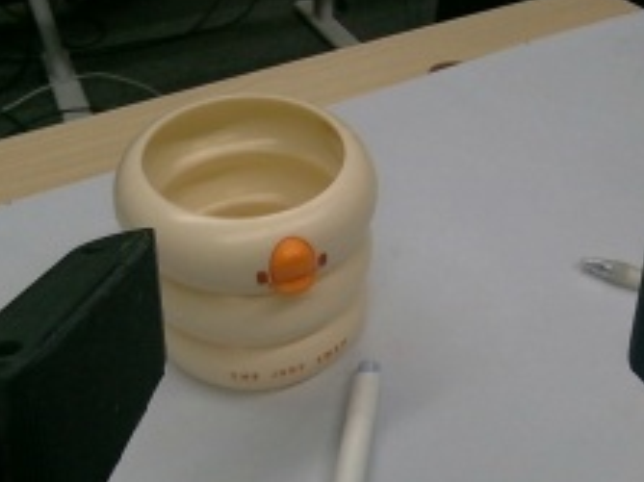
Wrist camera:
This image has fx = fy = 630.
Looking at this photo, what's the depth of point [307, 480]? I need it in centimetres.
I'd say 25.1 centimetres.
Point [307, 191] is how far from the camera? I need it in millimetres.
Approximately 301 millimetres.
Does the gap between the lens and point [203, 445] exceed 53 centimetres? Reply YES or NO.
NO
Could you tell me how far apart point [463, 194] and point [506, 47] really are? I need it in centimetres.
The distance is about 23.5 centimetres.
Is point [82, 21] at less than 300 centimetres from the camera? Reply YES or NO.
YES
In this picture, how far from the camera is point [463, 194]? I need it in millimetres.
It's roughly 375 millimetres from the lens.
